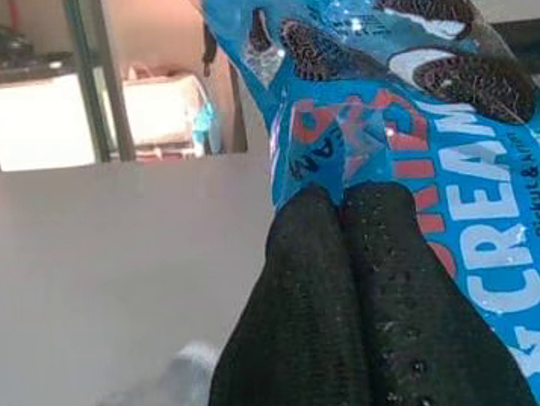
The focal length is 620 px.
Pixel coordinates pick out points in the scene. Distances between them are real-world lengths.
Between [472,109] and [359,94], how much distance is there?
28 millimetres

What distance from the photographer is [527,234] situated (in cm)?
11.6

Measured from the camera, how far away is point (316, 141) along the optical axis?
0.388 feet

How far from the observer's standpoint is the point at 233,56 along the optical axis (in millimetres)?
144

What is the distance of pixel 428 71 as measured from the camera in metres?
0.14

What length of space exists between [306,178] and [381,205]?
0.02 meters

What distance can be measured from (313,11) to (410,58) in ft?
0.08

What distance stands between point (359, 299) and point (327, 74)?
0.243 feet

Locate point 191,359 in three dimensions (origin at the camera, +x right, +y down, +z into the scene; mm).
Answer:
(-37, 74, 298)

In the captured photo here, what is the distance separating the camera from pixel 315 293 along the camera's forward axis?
0.07 metres

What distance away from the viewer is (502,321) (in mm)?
104

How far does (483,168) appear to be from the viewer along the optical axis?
0.418 feet

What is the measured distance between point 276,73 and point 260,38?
11 millimetres

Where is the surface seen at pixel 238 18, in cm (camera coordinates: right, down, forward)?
(-0.7, -4.3, 14.3)

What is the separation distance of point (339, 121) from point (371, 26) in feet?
0.12

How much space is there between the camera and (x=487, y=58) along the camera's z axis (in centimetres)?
14.8

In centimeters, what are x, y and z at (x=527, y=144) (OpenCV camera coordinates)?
(5.7, -1.3, 13.4)

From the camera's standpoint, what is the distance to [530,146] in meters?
0.13
